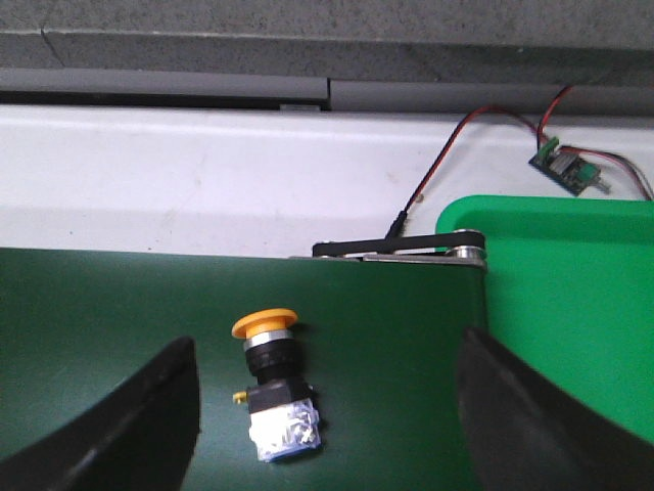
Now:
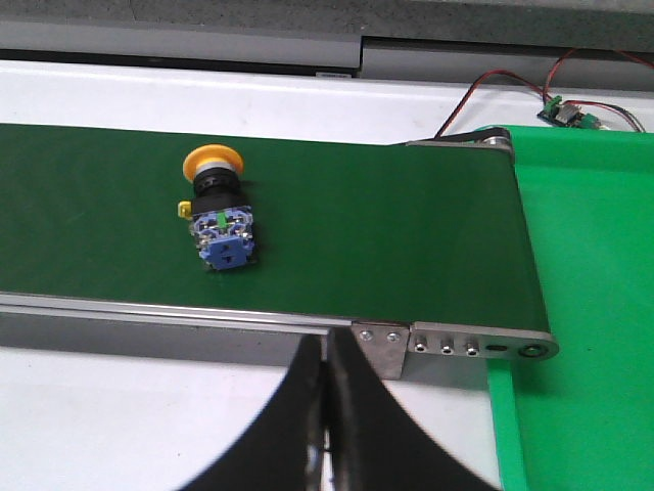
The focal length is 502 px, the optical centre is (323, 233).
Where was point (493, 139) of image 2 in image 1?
[464, 249]
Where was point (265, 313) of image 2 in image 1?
out of view
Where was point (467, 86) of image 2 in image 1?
[453, 122]
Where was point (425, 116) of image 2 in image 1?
[402, 166]
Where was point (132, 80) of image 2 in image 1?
[73, 126]
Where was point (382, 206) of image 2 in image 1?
[332, 351]
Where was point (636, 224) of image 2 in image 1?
[629, 317]
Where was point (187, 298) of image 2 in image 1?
out of view
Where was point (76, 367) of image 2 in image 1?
out of view
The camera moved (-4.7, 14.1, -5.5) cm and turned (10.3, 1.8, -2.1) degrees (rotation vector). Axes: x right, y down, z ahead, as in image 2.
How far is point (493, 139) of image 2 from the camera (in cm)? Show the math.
In image 1: (464, 249)
Lens distortion: small
Corrected for the turn = (464, 249) rotated by (-10.3, -1.8, 2.1) degrees = (448, 345)
Shift in y = 345 - 139 = 206 px
Pixels from centre = 345 - 233 = 112 px
Depth = (focal length * move down - pixels from centre * move ahead) / shift = (502 * 14.1 - 112 * (-5.5)) / 206 = (7078.2 - (-616)) / 206 = 7694.2 / 206 = 37.4 cm
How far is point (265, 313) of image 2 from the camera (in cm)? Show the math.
In image 1: out of view, so can't triangulate
Depth ≈ 28.6 cm
